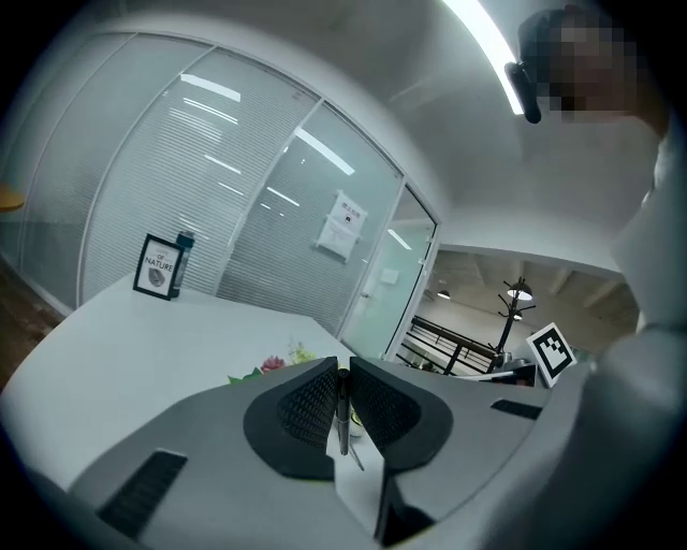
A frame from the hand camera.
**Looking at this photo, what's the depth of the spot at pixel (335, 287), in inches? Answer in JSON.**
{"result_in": 54.4}

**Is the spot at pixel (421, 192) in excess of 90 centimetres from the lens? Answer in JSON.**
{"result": true}

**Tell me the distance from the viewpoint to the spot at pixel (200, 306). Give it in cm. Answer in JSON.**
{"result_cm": 51.4}

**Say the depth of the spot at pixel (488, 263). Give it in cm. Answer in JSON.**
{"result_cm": 338.3}

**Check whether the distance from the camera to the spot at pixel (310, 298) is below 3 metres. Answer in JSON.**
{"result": true}

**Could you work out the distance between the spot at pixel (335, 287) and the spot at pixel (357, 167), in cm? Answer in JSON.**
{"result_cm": 107.9}

